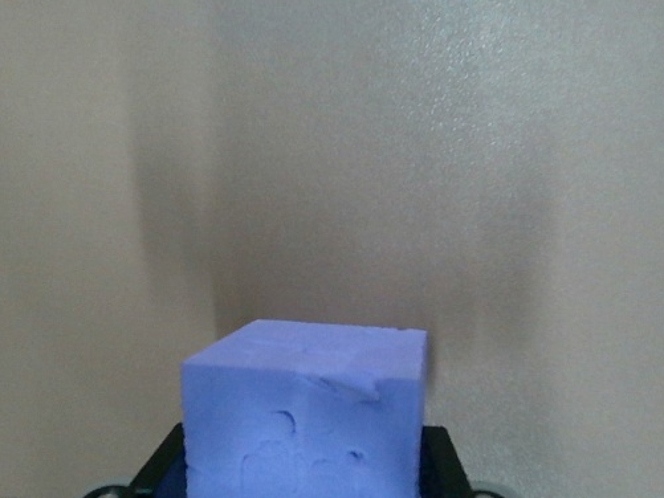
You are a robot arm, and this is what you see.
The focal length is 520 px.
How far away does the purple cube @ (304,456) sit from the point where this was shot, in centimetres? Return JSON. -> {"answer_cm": 12.9}
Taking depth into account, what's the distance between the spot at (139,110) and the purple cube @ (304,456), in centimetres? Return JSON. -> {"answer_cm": 13.7}
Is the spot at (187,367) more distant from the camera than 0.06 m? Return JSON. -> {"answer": true}
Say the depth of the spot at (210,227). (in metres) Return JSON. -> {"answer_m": 0.190}
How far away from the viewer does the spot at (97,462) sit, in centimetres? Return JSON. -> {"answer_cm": 20.8}
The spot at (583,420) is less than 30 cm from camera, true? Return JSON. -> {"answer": true}
